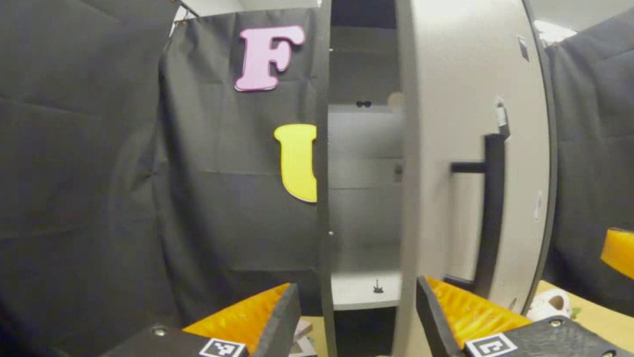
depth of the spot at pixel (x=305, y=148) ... 270 mm
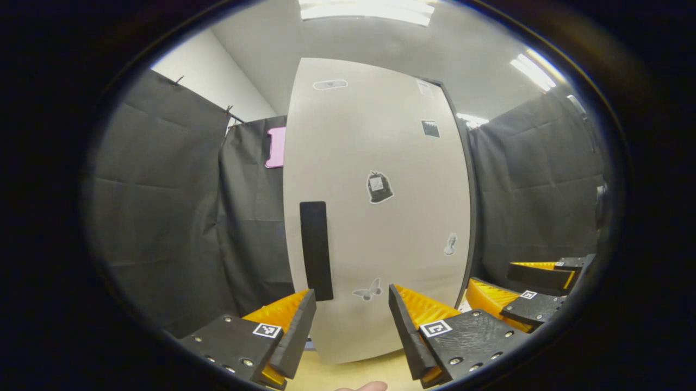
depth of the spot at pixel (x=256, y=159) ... 271 mm
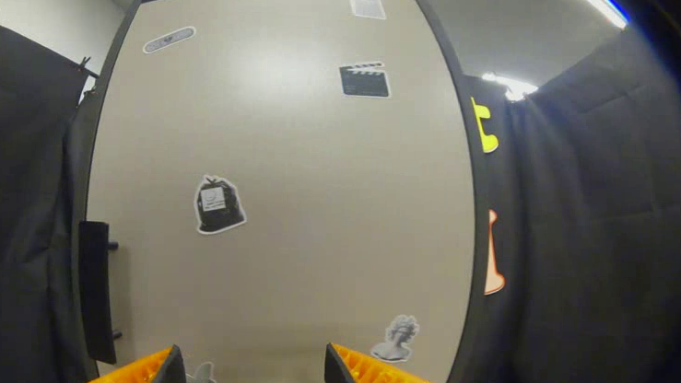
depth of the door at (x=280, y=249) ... 227 mm
